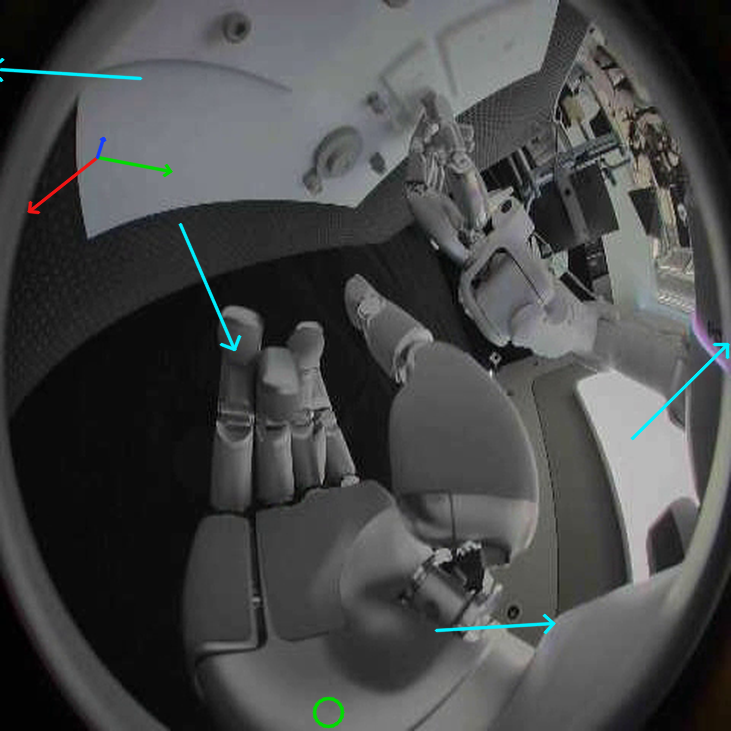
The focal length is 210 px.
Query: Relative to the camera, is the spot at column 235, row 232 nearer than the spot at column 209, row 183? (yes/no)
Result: No.
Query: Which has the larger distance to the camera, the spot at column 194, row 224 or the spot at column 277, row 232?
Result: spot at column 277, row 232
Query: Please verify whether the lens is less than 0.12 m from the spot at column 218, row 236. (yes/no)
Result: No.
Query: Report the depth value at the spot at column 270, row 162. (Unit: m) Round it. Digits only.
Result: 0.15
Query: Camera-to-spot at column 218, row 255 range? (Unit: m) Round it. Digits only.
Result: 0.22
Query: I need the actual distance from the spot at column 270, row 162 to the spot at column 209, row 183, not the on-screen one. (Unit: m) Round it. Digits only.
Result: 0.06
